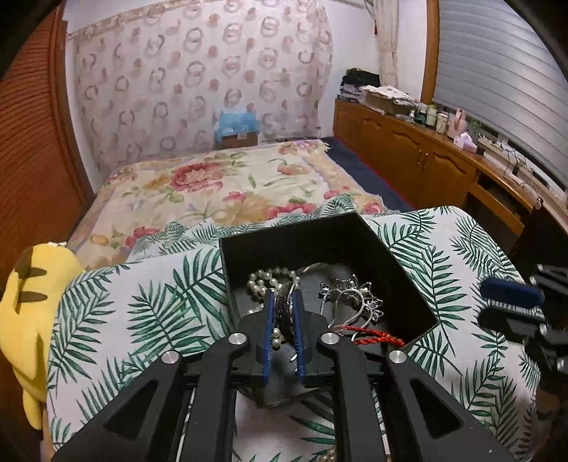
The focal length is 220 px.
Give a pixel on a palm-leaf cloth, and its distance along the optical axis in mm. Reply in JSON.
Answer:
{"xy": [142, 302], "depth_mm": 180}

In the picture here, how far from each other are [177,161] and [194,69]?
955mm

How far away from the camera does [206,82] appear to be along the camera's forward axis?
1357 millimetres

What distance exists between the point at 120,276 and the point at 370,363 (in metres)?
0.254

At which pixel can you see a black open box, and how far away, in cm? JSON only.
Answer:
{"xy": [295, 245], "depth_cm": 19.5}

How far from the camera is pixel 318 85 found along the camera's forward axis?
5.323 feet

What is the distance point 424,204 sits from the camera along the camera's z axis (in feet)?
4.058

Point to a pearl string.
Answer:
(263, 281)

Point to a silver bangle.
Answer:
(284, 313)

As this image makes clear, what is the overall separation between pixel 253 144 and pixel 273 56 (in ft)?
2.773

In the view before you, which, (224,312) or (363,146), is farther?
(363,146)

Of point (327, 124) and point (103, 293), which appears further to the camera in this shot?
point (327, 124)

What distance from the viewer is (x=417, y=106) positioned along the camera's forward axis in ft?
4.045

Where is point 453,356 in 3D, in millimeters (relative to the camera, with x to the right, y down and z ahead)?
(164, 111, 141)

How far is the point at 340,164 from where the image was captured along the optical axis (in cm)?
107.8

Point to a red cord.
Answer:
(376,336)

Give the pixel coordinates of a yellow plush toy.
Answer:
(25, 313)

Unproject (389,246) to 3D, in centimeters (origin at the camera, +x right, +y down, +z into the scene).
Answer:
(12.8, 0.5, 24.5)

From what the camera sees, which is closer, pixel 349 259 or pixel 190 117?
pixel 349 259

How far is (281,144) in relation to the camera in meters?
1.204

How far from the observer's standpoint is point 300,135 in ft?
6.279

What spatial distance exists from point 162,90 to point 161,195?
1.192m

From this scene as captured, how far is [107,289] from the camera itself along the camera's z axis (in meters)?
0.184
